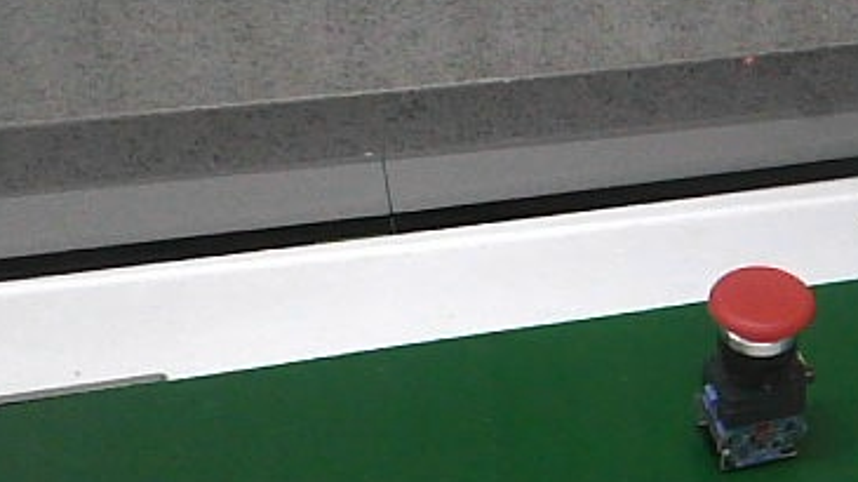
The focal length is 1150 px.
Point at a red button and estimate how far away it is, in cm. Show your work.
Pixel: (760, 302)
Endpoints: (711, 304), (814, 304)
Size in the image = 814 − 711 = 103 px
Real size ≈ 3.6 cm
Distance from the camera = focal length × real size / size in the image = 1150 × 3.6 / 103 = 40.2 cm
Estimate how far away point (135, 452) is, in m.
0.46
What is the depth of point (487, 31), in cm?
66.4
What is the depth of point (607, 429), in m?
0.47
